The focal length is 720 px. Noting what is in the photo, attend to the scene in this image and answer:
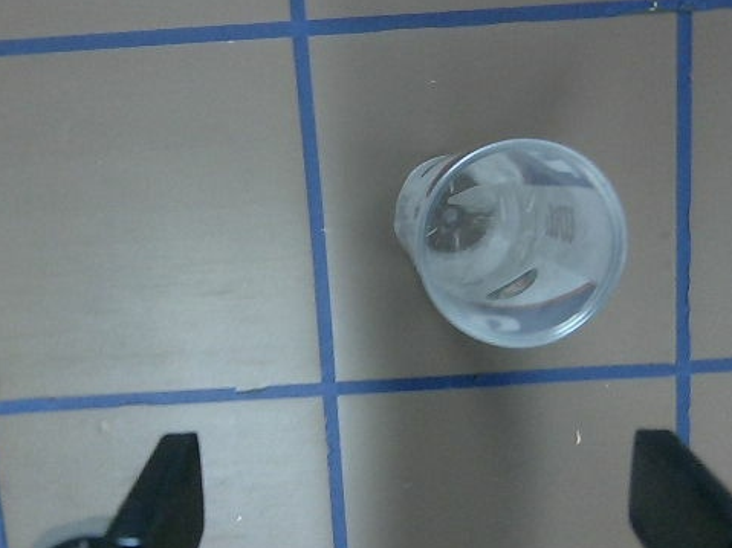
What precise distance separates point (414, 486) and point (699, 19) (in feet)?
1.166

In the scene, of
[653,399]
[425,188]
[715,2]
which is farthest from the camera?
[653,399]

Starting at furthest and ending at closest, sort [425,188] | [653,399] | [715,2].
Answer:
[653,399] > [715,2] > [425,188]

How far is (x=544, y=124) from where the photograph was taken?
45.5 centimetres

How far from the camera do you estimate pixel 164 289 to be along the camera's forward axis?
0.471 m

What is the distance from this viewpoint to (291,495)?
0.494 m

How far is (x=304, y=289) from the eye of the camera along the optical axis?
1.545ft

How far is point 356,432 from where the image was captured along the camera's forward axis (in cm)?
48.7

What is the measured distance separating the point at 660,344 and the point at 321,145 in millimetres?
260

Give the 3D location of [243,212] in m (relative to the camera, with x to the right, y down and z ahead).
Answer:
(-0.079, -0.040, 0.463)

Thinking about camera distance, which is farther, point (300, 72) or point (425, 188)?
point (300, 72)

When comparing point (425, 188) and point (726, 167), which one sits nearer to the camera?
point (425, 188)

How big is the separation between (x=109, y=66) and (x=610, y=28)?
0.315 meters

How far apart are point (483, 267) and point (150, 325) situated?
0.732ft

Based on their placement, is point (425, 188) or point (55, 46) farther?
point (55, 46)

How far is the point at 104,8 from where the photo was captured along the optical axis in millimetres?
443

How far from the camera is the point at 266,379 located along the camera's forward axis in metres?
0.480

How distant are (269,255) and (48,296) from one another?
0.149m

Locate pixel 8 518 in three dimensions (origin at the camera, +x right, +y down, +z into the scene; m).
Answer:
(-0.249, 0.170, 0.496)

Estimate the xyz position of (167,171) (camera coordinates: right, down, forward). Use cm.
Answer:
(-12.8, -6.6, 45.9)

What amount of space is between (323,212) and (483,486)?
21.8cm

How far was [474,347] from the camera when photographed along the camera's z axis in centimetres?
47.7

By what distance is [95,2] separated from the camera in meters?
0.442
